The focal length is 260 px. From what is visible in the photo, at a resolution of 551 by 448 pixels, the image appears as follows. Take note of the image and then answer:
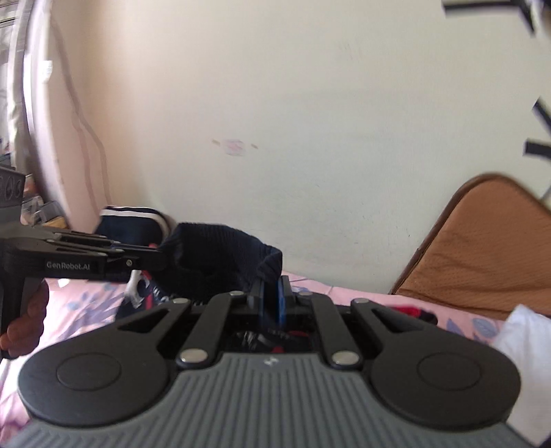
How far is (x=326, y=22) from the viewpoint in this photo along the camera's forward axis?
27.4cm

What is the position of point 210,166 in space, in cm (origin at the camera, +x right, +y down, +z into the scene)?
(-12.8, -12.8, 46.3)

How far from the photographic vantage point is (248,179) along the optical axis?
419mm

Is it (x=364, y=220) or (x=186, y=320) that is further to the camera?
(x=364, y=220)

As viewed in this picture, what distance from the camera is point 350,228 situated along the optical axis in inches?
13.29

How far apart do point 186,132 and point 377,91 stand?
1.237ft

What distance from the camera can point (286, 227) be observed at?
0.39m

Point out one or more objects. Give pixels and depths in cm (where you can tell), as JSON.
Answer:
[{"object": "white cloth", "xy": [526, 365]}, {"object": "sweater", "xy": [220, 258]}, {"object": "brown cushion", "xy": [489, 248], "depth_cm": 23.8}]

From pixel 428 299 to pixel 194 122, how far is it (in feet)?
1.67

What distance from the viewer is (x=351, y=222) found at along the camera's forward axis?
1.100 feet

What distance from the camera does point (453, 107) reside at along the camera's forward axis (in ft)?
0.75

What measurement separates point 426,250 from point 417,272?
0.03 meters

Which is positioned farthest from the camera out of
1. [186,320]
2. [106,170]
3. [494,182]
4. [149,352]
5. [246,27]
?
[106,170]

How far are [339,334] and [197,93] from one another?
50.0cm

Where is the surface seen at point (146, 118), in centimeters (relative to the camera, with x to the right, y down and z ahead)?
(-31.6, -27.8, 51.2)

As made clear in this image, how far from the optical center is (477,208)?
239 mm

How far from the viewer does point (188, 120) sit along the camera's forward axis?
1.520 feet

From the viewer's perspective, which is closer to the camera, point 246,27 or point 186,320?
point 186,320
